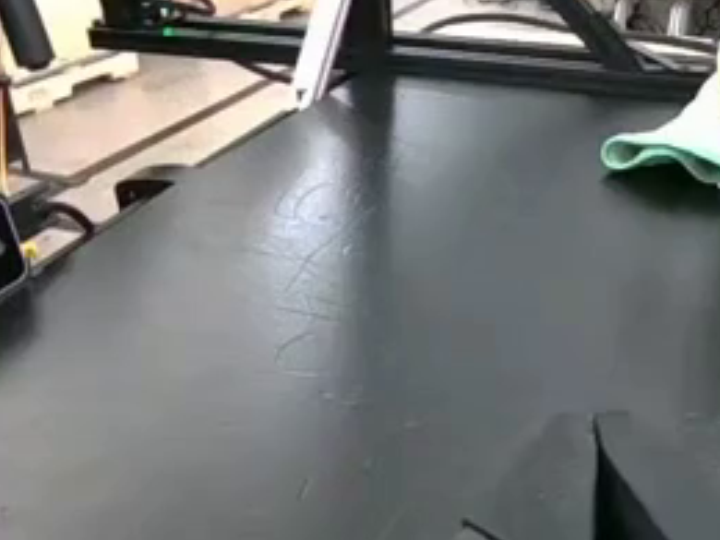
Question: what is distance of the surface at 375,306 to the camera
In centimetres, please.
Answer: The camera is 42 cm from the surface at 375,306.

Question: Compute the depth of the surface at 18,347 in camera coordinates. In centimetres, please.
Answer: 41 cm.

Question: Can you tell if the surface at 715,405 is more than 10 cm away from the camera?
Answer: yes

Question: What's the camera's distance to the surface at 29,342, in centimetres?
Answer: That's 41 cm.

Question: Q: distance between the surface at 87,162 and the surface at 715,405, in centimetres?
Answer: Close to 287 cm.

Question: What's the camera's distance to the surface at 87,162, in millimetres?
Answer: 2997 mm.

